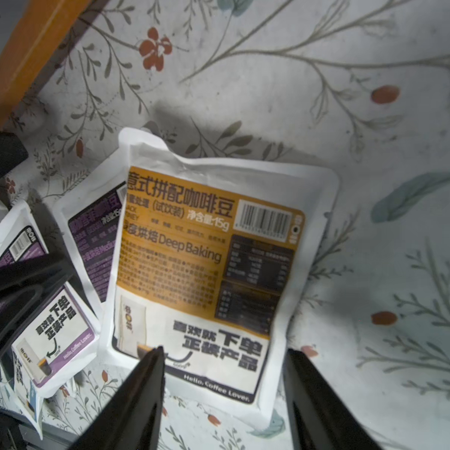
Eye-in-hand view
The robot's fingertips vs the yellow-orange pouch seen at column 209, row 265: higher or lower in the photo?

lower

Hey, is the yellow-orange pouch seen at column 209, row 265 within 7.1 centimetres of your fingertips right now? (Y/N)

Y

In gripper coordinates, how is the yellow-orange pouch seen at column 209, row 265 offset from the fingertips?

0.9 centimetres to the left, 2.4 centimetres up and 2.6 centimetres forward

